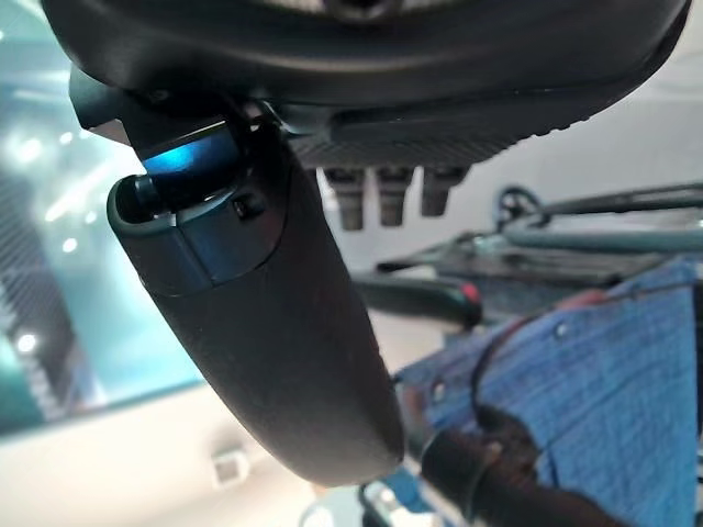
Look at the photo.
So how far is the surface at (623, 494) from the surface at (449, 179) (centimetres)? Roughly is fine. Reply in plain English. The segment joining the surface at (623, 494) and the surface at (449, 179) has a length of 36cm.
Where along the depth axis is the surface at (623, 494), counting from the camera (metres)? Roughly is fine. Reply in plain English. From the lens, the surface at (623, 494) is about 0.30m away.
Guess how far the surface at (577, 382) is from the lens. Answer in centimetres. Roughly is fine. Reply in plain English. The surface at (577, 382) sits 27cm from the camera.
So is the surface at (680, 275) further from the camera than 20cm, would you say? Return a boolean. True
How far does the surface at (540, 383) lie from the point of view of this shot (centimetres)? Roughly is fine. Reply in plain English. The surface at (540, 383) appears at a camera distance of 26cm.
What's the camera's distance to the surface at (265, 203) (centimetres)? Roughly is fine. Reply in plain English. The camera sees the surface at (265, 203) at a depth of 5cm.
